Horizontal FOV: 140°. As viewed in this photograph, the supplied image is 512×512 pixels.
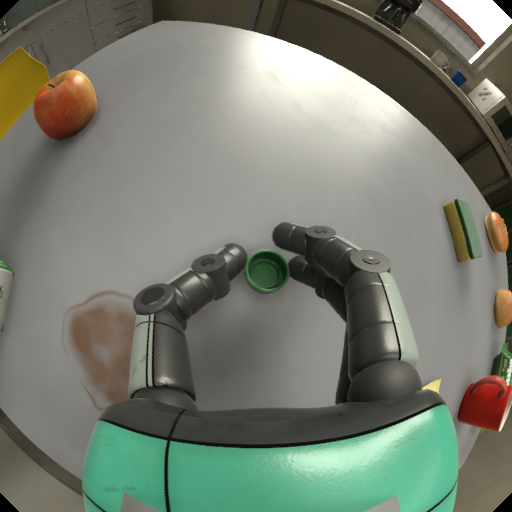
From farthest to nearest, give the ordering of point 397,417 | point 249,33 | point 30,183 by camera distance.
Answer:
point 249,33, point 30,183, point 397,417

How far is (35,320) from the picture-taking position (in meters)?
0.101

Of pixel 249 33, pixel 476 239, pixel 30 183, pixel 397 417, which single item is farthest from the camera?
pixel 249 33

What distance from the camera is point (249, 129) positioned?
182 mm

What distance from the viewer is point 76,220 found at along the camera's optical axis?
5.08 inches

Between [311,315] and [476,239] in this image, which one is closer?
[311,315]

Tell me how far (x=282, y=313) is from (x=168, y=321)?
0.309 ft

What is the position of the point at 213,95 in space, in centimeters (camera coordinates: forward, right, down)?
(18.7, -4.8, -18.2)

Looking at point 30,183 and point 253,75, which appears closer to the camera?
point 30,183

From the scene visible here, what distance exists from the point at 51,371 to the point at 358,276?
22.6 centimetres

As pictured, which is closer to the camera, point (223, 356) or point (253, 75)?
point (223, 356)

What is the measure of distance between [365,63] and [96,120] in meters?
1.940

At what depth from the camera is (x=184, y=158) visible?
0.161m

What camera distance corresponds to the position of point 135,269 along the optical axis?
0.133 m

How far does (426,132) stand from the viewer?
297 millimetres

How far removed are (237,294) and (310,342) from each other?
6.7 centimetres

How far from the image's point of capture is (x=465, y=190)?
11.31 inches

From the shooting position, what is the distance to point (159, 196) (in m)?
0.149

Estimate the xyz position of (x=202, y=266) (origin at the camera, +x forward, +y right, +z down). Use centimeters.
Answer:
(10.3, -2.7, 0.5)

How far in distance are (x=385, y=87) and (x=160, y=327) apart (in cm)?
210.0

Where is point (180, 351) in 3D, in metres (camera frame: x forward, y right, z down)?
(0.063, -0.025, 0.032)

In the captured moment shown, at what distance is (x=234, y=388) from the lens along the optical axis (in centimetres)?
12.8

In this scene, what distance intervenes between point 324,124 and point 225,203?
0.165 meters
